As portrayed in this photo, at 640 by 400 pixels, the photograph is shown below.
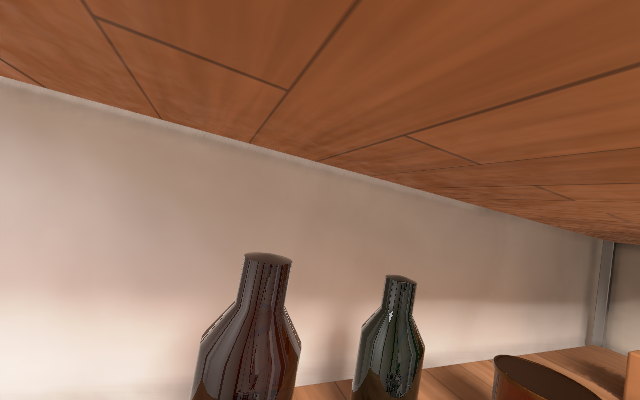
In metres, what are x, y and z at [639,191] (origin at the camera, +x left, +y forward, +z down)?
(-0.433, 0.330, -0.012)

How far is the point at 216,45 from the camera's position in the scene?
0.570ft

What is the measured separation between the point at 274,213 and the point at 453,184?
1.235 ft

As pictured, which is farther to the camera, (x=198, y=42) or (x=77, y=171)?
(x=77, y=171)

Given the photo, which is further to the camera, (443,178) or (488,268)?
(488,268)

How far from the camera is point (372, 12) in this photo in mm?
123

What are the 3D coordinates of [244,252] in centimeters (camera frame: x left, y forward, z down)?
(15.5, 50.1, 10.8)

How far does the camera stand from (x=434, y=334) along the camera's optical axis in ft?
2.409

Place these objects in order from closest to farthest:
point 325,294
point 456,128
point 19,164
point 456,128 < point 19,164 < point 325,294

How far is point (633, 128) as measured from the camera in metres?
0.184

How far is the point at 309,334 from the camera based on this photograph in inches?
22.26

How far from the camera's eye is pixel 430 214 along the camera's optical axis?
0.715 metres

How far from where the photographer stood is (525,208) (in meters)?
0.631

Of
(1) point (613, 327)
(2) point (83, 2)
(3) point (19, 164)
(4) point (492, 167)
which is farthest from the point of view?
(1) point (613, 327)

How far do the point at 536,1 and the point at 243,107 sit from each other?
255 millimetres

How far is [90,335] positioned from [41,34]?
0.440 meters

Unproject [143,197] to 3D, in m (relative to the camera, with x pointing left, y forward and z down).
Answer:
(0.310, 0.428, -0.004)

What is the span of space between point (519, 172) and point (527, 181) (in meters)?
0.058

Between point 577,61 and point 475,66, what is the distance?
0.156ft

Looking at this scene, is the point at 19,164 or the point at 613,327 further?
the point at 613,327

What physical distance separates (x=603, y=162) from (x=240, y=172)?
0.518 m

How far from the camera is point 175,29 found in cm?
16.4

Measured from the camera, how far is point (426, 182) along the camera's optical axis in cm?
52.5
